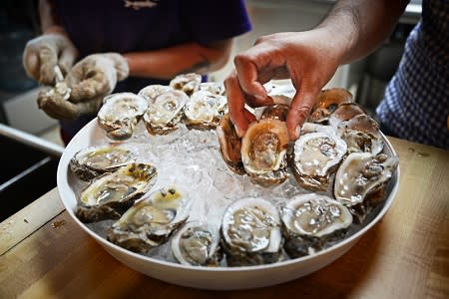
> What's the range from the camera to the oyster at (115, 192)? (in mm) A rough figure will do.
Roughly 785 mm
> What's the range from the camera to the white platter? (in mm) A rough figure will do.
Roughly 664 mm
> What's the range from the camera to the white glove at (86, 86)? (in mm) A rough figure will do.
Roughly 1042 mm
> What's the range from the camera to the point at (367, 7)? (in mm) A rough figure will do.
Roughly 969 mm
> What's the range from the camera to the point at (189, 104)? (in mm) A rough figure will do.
Roughly 917 mm
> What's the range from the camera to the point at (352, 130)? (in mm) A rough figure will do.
Roughly 847 mm
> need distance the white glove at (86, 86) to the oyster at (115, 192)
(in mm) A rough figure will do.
Roughly 316 mm
